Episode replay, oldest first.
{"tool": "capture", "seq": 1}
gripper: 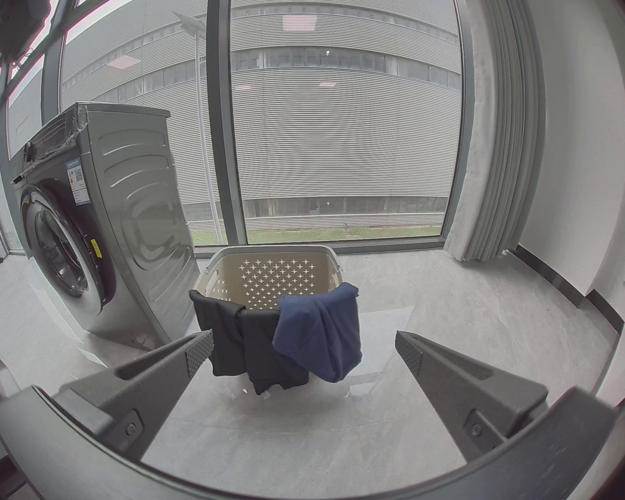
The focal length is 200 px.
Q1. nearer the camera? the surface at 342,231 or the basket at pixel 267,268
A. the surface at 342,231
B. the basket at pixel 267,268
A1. B. the basket at pixel 267,268

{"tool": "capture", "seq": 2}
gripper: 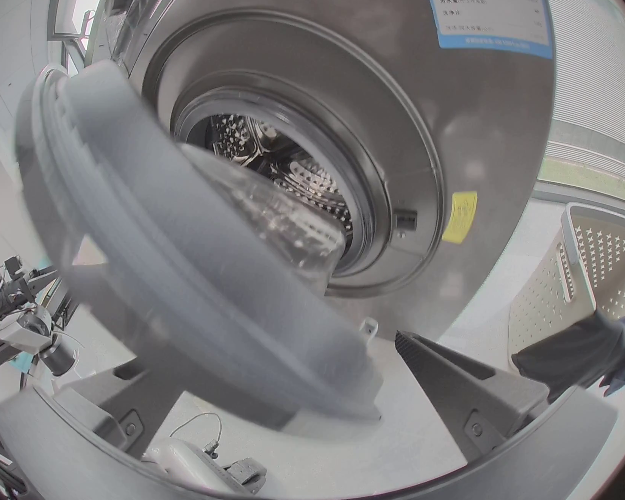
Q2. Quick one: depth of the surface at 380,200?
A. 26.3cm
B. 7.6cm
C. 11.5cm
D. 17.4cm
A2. D. 17.4cm

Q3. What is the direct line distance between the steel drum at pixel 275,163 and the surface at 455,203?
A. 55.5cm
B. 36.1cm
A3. A. 55.5cm

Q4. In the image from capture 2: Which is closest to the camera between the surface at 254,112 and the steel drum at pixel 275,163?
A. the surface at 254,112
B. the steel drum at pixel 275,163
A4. A. the surface at 254,112

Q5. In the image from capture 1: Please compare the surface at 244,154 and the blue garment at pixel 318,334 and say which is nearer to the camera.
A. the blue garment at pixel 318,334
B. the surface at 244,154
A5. A. the blue garment at pixel 318,334

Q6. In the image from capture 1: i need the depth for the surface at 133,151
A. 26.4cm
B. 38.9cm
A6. B. 38.9cm

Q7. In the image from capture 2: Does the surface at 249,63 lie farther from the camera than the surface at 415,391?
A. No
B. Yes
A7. A. No

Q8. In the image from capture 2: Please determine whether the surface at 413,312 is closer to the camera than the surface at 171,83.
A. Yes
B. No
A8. B. No

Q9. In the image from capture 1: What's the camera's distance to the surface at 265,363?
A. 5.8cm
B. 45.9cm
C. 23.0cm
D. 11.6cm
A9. B. 45.9cm

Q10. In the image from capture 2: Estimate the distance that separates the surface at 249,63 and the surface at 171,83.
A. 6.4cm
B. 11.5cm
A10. B. 11.5cm

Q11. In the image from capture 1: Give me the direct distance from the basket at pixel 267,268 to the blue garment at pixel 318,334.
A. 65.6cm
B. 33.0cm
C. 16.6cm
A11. B. 33.0cm

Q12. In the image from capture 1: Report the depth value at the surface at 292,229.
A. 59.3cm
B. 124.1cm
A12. B. 124.1cm

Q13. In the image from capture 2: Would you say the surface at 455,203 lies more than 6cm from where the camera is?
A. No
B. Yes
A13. B. Yes

